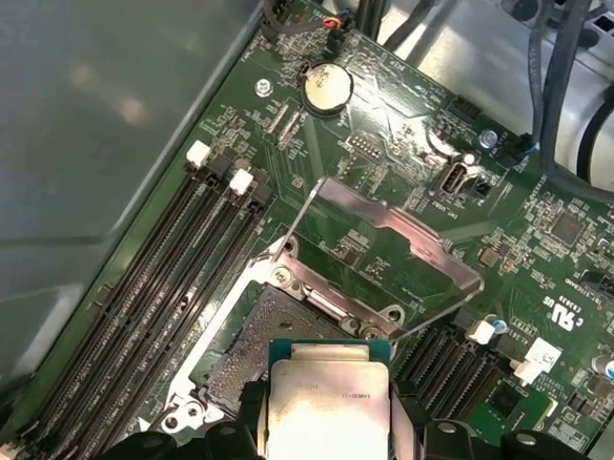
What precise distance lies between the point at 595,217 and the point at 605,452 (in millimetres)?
102

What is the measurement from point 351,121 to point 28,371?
181 millimetres

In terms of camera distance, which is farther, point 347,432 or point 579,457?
point 347,432

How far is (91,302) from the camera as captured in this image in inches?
7.16

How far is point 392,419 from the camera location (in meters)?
0.15

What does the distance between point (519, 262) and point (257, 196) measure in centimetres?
11.9

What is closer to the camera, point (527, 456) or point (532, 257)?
point (527, 456)

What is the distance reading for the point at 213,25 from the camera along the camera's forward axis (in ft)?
0.50

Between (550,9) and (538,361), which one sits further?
(538,361)

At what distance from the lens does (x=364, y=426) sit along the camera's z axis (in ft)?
0.49

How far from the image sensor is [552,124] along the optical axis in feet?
0.48

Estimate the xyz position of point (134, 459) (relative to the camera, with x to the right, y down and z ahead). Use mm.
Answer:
(-40, 53, 95)

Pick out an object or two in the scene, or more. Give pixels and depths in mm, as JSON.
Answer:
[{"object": "cpu cover", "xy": [430, 246], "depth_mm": 184}]

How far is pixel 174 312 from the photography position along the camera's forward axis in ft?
0.59

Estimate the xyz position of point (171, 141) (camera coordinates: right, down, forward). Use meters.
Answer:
(-0.057, -0.037, 0.176)

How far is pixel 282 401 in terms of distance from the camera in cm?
15.0

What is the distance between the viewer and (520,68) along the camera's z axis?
0.20 meters

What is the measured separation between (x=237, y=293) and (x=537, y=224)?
0.14 m
